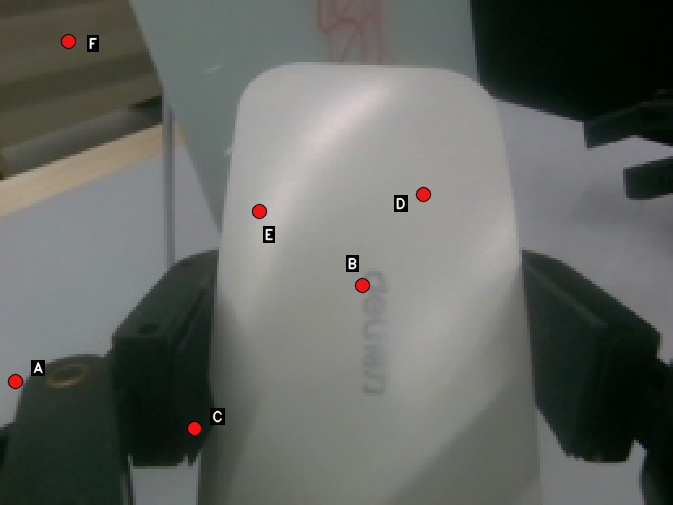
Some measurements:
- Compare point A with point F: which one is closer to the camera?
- Pretty sure it's point A.
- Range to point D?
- It's 9.1 cm away.
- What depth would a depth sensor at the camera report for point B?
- Estimated at 8.5 cm.
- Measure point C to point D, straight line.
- 6.0 cm
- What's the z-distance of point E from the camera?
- Roughly 8.7 cm from the viewpoint.
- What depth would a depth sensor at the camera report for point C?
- About 7.5 cm.
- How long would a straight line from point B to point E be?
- Close to 2.4 cm.
